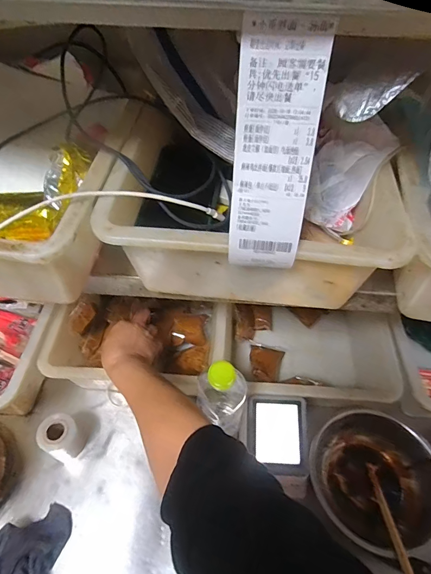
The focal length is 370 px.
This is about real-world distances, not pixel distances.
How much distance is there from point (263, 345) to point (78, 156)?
0.463m

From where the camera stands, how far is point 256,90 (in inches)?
9.50

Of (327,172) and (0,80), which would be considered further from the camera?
(0,80)

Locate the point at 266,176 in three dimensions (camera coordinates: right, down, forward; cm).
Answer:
(3.7, -8.1, 26.9)

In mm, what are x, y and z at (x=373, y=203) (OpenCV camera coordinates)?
(156, -82, 365)

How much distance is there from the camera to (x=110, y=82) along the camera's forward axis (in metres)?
0.496

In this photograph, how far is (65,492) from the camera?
552 millimetres

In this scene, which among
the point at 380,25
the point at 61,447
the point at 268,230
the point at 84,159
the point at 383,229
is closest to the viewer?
the point at 380,25

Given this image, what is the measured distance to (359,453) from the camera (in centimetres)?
59.3

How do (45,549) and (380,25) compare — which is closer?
(380,25)

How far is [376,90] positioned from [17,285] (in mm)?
356

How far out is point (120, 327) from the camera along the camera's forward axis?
0.547m

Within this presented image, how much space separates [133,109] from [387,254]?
1.120 ft

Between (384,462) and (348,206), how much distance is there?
16.85 inches

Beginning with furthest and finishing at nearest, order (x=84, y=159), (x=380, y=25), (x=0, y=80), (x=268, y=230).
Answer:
(x=0, y=80) → (x=84, y=159) → (x=268, y=230) → (x=380, y=25)

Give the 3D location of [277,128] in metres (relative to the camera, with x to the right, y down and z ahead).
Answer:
(0.043, -0.109, 0.254)

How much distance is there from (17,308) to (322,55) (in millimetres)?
721

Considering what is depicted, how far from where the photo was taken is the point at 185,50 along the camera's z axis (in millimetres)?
386

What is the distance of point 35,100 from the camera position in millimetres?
500

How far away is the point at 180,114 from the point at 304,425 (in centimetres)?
42.7

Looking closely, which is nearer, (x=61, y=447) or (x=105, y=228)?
(x=105, y=228)

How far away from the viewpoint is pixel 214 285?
40.0 centimetres

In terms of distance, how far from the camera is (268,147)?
261 mm
